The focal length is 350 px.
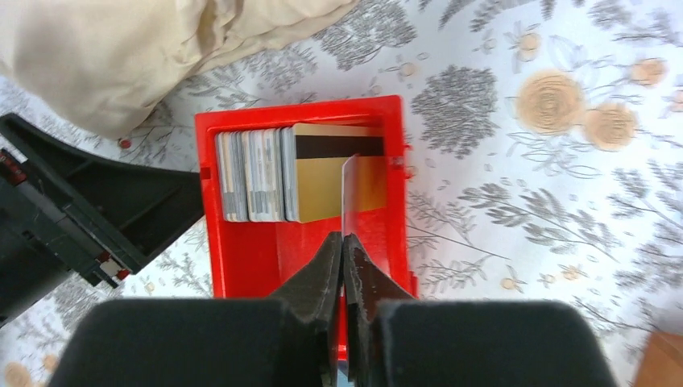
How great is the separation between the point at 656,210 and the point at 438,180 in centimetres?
14.1

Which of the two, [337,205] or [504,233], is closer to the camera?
[337,205]

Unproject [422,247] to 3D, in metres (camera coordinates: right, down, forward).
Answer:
(0.058, 0.037, 0.263)

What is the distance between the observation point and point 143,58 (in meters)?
0.259

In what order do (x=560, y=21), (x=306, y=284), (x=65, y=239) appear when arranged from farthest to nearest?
1. (x=560, y=21)
2. (x=65, y=239)
3. (x=306, y=284)

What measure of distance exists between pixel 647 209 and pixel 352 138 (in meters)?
0.202

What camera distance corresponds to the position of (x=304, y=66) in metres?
0.264

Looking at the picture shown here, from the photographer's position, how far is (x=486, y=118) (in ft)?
0.792

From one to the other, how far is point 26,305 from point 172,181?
0.333 ft

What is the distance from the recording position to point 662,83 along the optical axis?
0.712 feet

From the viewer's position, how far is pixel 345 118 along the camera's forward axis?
0.188 m

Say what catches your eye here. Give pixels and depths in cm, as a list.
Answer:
- gold card (322, 172): 19.4 cm
- red bin (299, 113): 18.8 cm

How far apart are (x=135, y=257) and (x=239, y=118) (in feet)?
0.312

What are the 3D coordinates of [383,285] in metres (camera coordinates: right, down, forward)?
(0.010, 0.022, 0.088)

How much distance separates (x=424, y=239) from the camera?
0.262m

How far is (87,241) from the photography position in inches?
7.32

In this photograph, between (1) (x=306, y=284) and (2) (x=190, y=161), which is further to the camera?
(2) (x=190, y=161)

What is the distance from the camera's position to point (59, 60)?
0.248 metres
